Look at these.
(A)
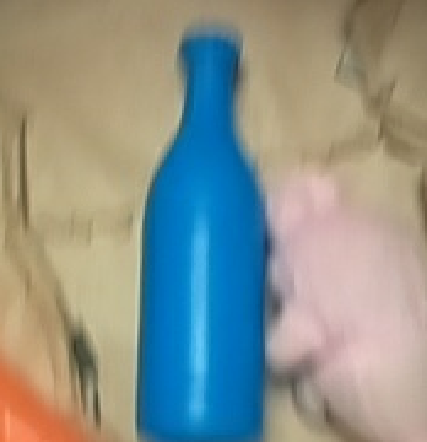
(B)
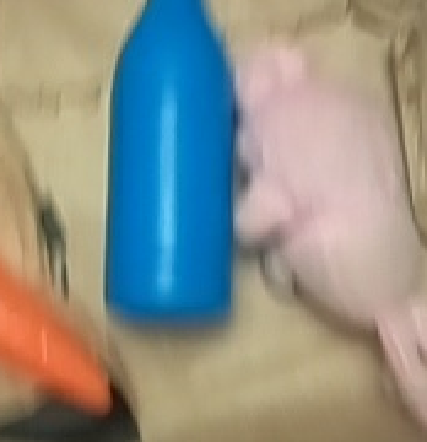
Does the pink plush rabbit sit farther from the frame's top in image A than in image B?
yes
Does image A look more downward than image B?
no
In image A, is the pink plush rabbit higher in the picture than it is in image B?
no
